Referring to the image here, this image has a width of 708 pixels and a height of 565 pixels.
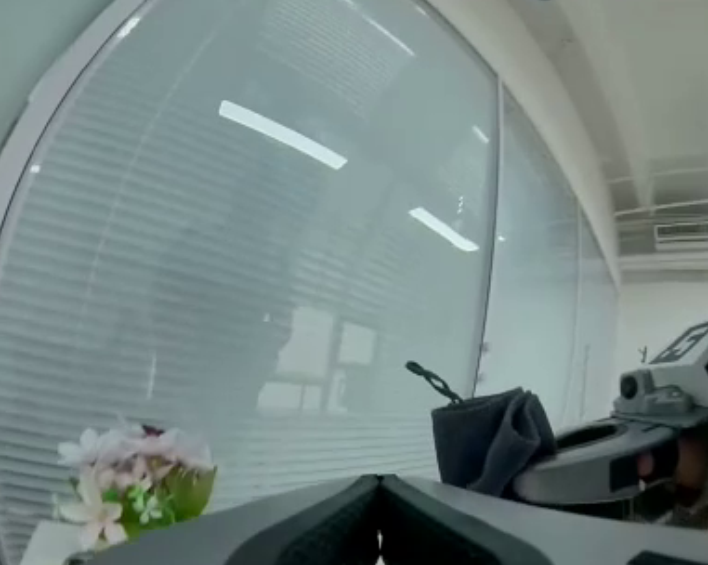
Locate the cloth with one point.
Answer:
(498, 433)

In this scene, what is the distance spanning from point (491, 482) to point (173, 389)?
1.476ft

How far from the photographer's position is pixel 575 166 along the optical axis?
165.1 centimetres

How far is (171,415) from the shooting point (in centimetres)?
37.1

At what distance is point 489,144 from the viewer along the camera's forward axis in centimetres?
95.9

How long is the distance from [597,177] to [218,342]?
3.211 m

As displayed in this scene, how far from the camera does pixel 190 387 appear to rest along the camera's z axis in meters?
0.395

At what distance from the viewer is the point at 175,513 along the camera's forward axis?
0.232m

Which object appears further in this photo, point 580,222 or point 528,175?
point 580,222

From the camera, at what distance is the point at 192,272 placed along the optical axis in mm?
422

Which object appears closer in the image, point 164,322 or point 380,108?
point 164,322

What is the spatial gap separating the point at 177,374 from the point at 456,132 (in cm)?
97.6

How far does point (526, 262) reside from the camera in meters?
1.035

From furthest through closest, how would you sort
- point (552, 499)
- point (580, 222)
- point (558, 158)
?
point (580, 222)
point (558, 158)
point (552, 499)

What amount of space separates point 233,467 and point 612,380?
10.821 feet

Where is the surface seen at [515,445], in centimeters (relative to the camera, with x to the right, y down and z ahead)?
(8.6, 8.4, 11.8)

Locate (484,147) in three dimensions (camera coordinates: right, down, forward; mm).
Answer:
(453, -501, 934)

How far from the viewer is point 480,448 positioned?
0.130 m
